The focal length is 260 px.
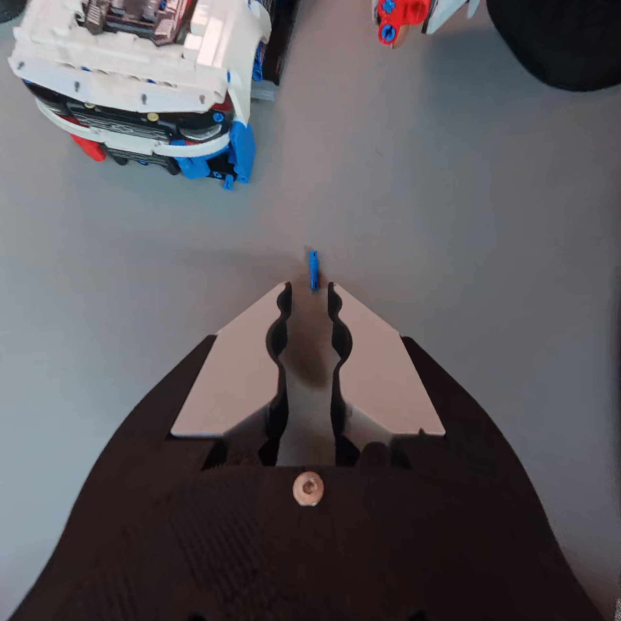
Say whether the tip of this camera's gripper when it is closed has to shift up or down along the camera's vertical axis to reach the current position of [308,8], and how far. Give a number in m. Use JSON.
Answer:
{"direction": "up", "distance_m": 0.214}

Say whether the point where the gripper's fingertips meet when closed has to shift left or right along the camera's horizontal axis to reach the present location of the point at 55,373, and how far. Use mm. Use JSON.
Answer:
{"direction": "left", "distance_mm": 141}

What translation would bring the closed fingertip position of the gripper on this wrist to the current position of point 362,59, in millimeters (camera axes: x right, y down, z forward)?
(38, -170, 39)

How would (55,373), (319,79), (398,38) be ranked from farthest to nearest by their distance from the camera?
(319,79) → (55,373) → (398,38)

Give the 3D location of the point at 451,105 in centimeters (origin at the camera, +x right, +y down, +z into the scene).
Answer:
(10.2, -14.8, 18.8)

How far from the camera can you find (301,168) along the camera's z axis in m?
0.17

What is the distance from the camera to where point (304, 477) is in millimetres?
52

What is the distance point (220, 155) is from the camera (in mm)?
164

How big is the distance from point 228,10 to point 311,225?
0.11m

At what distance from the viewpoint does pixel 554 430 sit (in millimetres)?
150

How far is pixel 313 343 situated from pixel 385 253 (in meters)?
0.07

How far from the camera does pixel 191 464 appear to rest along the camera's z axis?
0.06 m

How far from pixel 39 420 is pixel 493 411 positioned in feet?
0.82

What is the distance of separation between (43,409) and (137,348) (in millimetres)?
56

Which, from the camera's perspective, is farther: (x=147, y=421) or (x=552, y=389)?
(x=552, y=389)

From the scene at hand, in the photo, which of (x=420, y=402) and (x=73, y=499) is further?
(x=73, y=499)

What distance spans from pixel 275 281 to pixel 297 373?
0.06 m

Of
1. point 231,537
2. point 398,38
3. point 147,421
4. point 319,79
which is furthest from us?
point 319,79

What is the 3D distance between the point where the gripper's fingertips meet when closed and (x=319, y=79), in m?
0.15

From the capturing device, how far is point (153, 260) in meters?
0.16

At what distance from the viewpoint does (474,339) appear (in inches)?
6.24

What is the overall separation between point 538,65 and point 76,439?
15.15 inches

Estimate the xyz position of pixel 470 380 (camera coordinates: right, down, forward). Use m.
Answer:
(0.094, 0.041, 0.154)

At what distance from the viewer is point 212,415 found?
68 millimetres

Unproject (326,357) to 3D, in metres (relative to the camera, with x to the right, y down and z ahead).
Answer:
(0.009, 0.028, 0.153)

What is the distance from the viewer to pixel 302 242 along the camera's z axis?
0.541 feet

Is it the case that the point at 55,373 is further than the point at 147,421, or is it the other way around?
the point at 55,373
